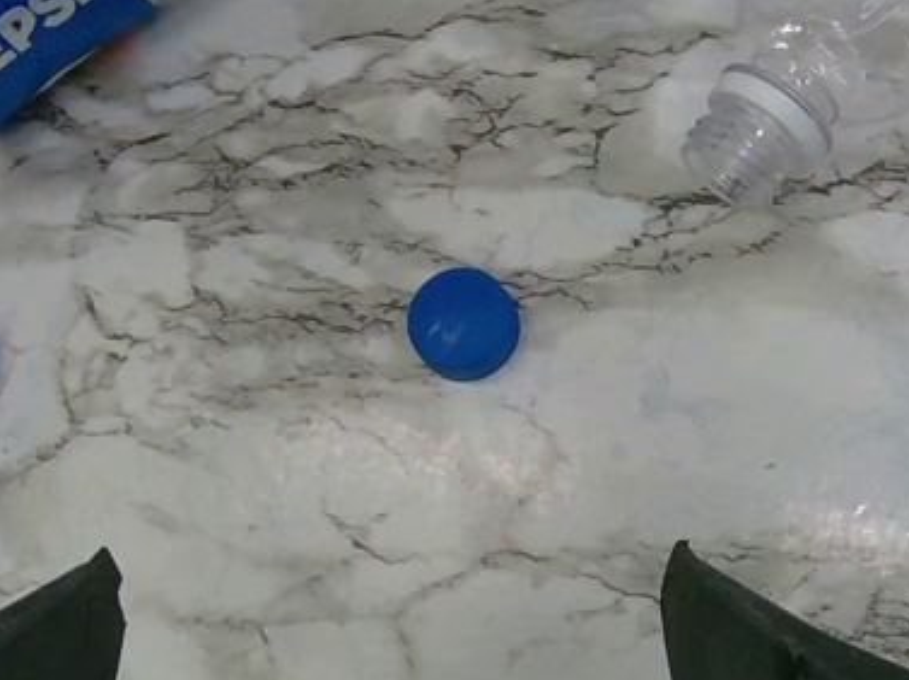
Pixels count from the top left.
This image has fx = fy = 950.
L/R of the blue cap w.r.t. gripper	Right.
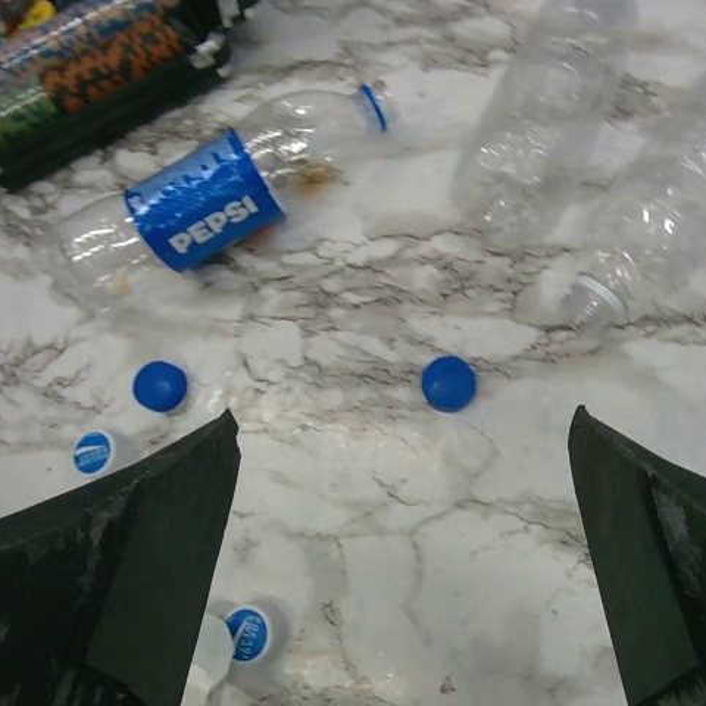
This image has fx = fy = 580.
L/R of the Pepsi-labelled bottle w.r.t. gripper	Left.
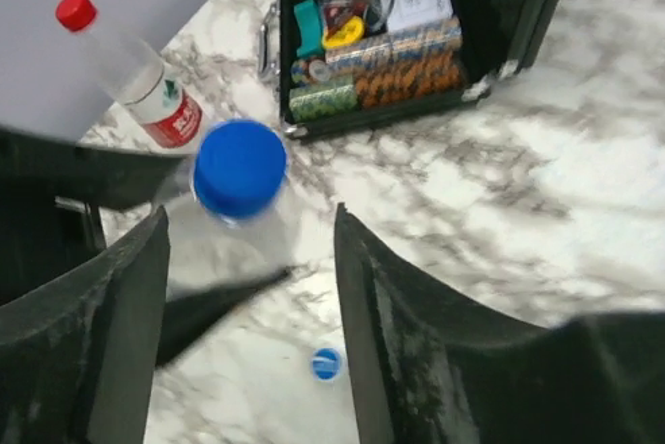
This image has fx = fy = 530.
L/R of the loose blue cap at pixel (325, 363) w.r.t. gripper	Right.
